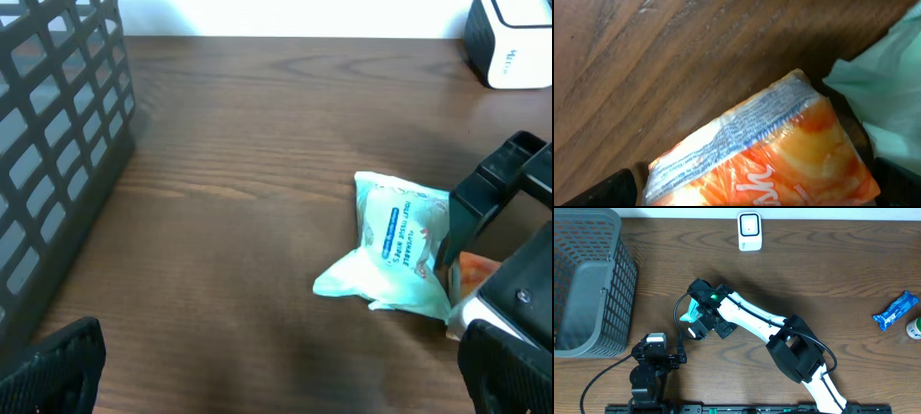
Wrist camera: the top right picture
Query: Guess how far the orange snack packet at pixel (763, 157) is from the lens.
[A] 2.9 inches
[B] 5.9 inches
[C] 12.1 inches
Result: [A]
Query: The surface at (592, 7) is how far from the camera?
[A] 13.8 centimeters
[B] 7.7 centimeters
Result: [B]
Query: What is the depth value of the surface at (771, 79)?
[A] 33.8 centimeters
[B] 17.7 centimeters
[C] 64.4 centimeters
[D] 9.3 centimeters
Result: [D]
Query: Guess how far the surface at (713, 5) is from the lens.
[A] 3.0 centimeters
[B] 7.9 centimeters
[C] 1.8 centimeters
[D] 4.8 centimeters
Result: [B]
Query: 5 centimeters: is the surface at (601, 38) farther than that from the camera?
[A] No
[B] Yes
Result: [B]
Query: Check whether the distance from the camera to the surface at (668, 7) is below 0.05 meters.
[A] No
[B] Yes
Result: [A]
